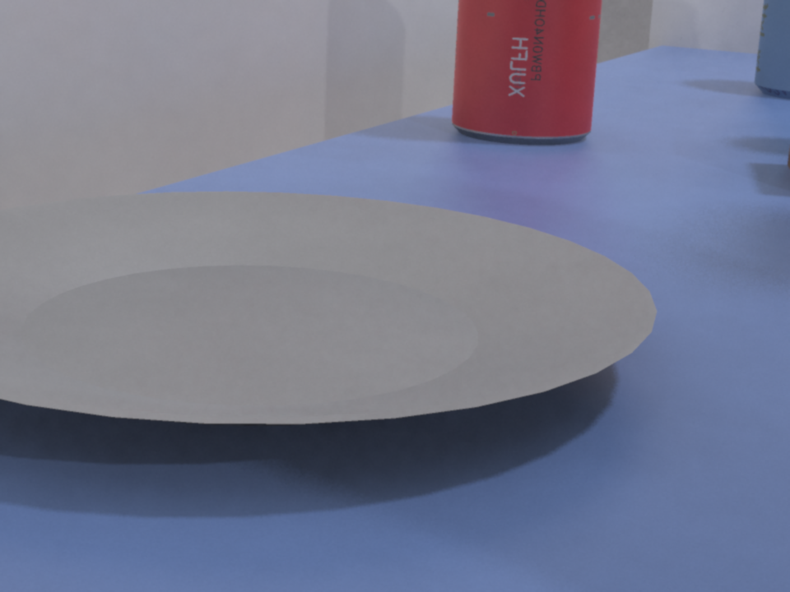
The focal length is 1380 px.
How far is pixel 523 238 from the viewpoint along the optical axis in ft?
1.44

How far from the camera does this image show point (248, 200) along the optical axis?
47.5cm

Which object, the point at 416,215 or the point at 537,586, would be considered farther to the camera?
the point at 416,215

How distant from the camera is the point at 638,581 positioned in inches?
10.08

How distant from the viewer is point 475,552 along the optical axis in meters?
0.26

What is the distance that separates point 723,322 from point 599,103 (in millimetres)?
461

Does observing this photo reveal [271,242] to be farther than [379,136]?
No

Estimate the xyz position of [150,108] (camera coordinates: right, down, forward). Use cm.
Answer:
(-12.3, -9.5, 69.3)

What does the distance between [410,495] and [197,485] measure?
1.76 inches

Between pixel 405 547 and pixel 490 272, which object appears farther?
pixel 490 272

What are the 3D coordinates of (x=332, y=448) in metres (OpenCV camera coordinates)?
(-0.014, 0.034, 0.311)

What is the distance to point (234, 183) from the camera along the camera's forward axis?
58.1 cm

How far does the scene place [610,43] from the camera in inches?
134.80

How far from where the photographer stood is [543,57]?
687 mm

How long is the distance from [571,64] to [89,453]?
1.468 feet

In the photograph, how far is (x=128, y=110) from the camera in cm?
67.7

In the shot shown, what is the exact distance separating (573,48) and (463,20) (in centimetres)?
5.9

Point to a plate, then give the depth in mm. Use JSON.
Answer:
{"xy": [296, 308], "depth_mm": 399}
